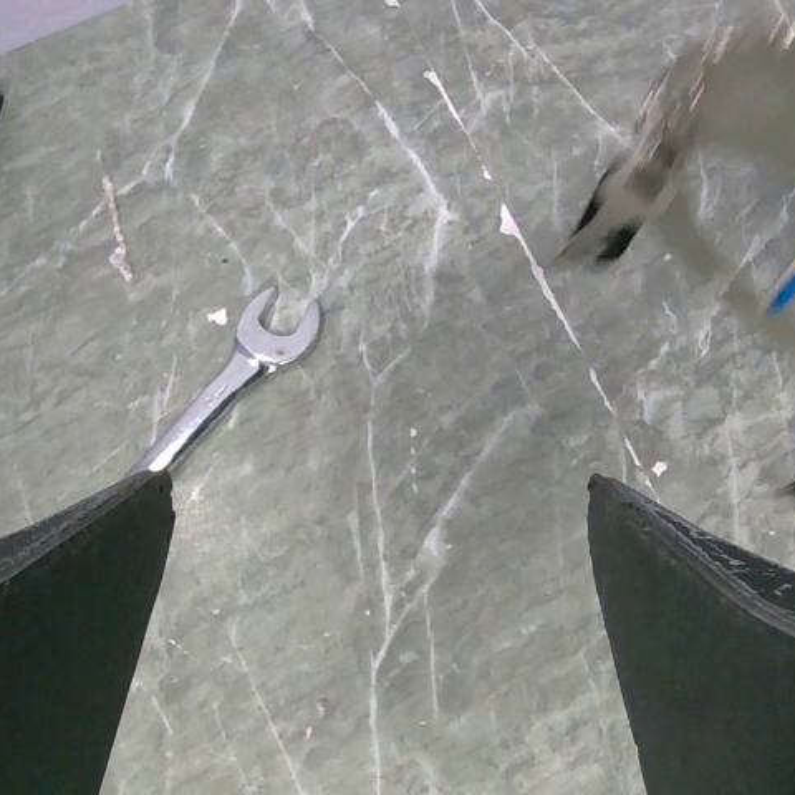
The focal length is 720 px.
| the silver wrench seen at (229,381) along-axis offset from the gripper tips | 18 cm |
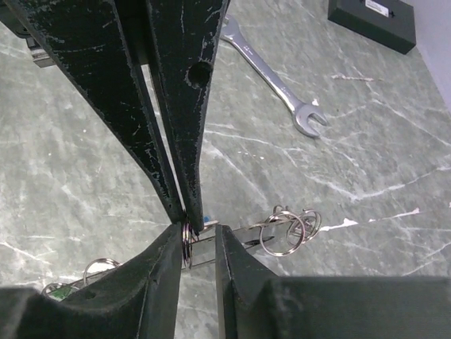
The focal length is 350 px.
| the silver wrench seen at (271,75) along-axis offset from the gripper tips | 35 cm |
